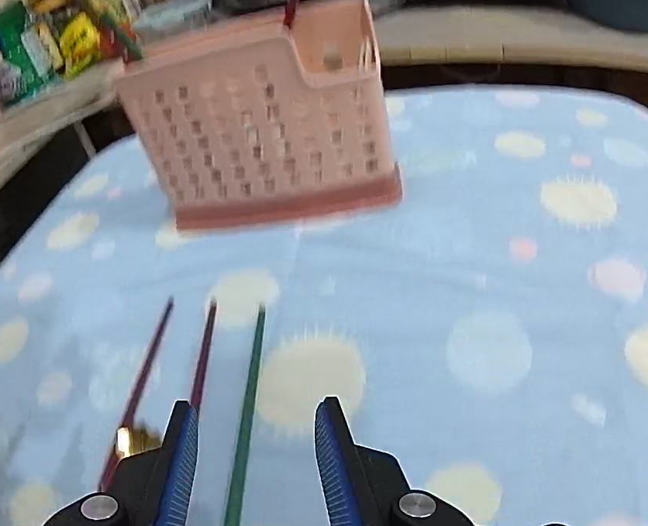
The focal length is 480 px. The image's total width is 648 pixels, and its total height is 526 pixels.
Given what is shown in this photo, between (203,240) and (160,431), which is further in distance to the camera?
(203,240)

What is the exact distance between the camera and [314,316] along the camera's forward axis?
285 millimetres

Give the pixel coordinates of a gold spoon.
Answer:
(129, 443)

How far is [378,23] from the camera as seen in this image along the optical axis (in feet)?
2.110

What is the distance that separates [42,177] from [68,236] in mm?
272

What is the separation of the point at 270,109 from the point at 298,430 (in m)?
0.204

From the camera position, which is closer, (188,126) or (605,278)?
(605,278)

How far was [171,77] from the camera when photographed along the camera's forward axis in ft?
0.960

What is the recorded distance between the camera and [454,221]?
32.7 cm

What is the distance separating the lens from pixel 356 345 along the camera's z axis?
0.263 metres

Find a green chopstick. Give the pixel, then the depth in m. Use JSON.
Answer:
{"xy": [232, 505], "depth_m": 0.204}

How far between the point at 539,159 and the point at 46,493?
43.1cm

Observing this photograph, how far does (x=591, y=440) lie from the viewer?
19.1 cm

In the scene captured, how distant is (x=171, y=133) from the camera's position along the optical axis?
0.327 m

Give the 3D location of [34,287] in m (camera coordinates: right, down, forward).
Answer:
(-0.257, 0.018, 0.373)

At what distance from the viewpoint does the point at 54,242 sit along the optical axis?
0.423 m

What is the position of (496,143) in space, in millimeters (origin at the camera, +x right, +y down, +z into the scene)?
(154, -106, 398)

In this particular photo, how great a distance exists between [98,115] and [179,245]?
499mm

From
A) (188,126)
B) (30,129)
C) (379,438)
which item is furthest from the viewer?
(30,129)
